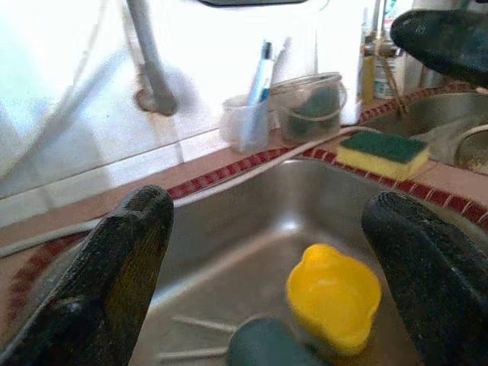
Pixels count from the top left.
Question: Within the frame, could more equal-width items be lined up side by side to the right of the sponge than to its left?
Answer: No

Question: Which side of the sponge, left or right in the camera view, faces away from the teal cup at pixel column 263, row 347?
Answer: Right

